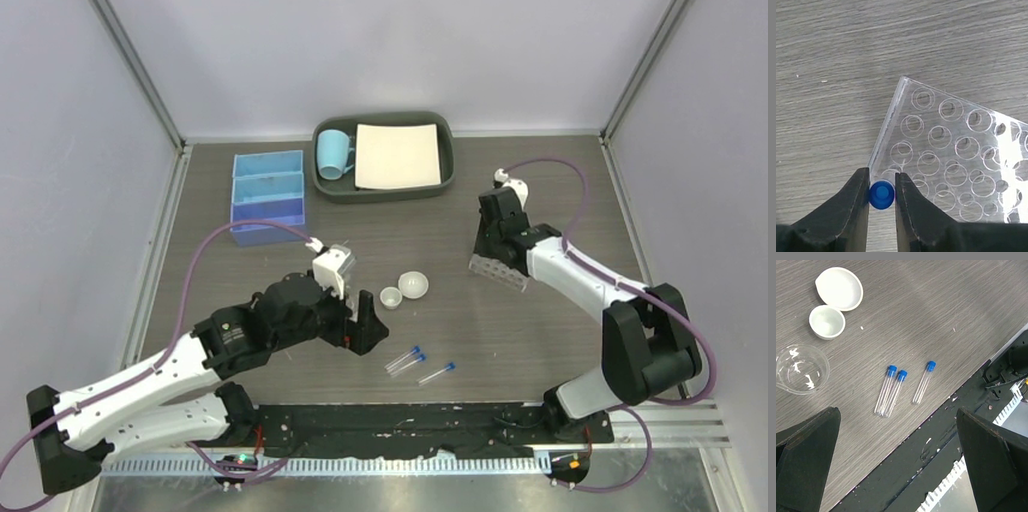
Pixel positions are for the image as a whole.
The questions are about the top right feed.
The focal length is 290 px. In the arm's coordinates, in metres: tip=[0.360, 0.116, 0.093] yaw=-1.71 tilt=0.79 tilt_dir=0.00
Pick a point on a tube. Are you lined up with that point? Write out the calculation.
Tube: pixel (882, 194)
Going straight down, the gripper lands at: (881, 180)
Gap right in the picture ≈ 0.003 m
Gap up in the picture ≈ -0.004 m
Picture right, in the arm's axes = (cos(yaw), sin(yaw)) = (cos(-1.71), sin(-1.71)) = (-0.139, -0.990)
Picture up, in the arm's axes = (-sin(yaw), cos(yaw)) = (0.990, -0.139)
Move = gap right · picture right + gap up · picture up = 0.003 · (-0.139, -0.990) + (-0.004) · (0.990, -0.139) = (-0.004, -0.002) m
Target = tip + move = (0.360, 0.116) + (-0.004, -0.002) = (0.356, 0.114) m
Length of the move = √((-0.004)² + (-0.002)²) = 0.004 m
Lined up (within 0.02 m)? 0.004 < 0.02, so yes
